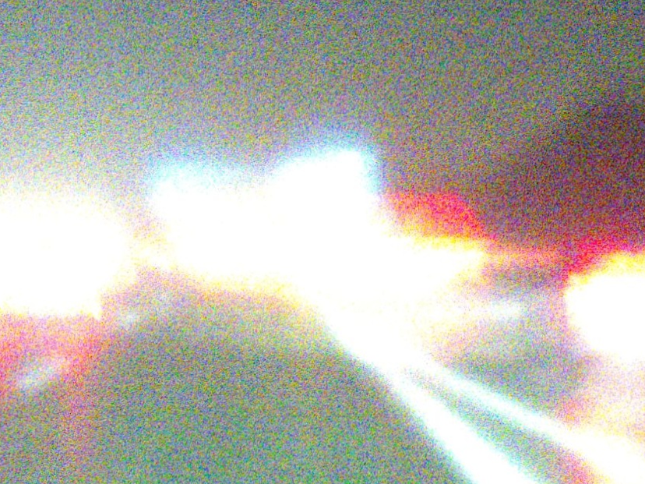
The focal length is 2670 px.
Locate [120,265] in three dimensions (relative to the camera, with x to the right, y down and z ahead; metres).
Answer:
(-3.20, 0.37, 42.27)

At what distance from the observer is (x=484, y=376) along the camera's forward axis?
26.3 m

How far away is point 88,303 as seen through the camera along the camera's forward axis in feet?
138

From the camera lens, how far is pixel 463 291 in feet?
191

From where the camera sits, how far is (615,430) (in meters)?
19.6

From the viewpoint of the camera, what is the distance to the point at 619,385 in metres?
23.7

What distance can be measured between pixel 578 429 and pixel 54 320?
23.1 meters

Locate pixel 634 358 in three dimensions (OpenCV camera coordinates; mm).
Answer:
(2785, 1027, 23837)

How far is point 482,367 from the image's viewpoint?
27.4 metres

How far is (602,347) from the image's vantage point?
2420 cm

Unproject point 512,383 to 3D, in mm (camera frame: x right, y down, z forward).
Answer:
(1799, 1340, 25377)

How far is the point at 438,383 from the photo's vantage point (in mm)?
25381

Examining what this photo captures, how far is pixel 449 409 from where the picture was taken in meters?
21.8
